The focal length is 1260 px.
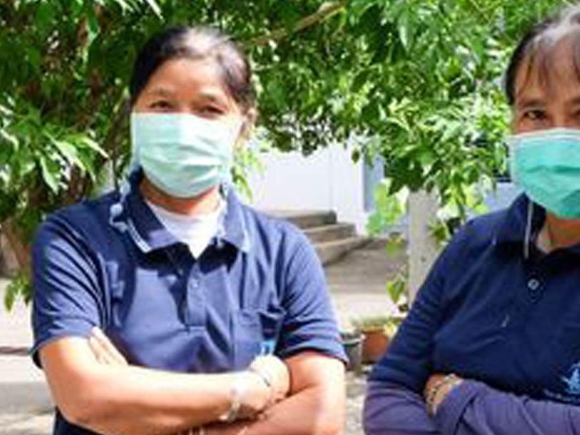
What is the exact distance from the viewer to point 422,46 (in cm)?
409

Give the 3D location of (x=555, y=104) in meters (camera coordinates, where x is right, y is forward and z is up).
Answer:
(0.44, 2.10, 0.19)

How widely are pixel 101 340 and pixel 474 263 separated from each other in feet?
2.23

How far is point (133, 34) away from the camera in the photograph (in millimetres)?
4567

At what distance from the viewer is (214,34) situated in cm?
250

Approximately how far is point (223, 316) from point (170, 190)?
279mm

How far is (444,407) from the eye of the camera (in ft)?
6.86

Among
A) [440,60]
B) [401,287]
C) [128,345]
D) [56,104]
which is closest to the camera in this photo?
[128,345]

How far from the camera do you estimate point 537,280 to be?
206 cm

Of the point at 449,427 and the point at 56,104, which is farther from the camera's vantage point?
the point at 56,104

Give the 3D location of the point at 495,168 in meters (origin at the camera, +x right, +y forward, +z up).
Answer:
(0.75, 4.62, 0.18)

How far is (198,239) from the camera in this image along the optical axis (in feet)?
7.83

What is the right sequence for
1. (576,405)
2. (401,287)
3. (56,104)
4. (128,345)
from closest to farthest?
(576,405)
(128,345)
(56,104)
(401,287)

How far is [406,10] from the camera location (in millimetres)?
3990

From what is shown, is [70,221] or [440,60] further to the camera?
[440,60]

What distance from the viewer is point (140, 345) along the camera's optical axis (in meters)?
2.29

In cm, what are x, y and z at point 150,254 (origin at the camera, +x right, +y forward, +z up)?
(-26, 232, -7)

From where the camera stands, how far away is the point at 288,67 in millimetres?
5484

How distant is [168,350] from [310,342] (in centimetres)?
31

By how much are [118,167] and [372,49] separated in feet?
5.25

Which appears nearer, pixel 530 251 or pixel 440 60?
pixel 530 251

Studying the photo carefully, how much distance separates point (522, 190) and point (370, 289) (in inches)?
585
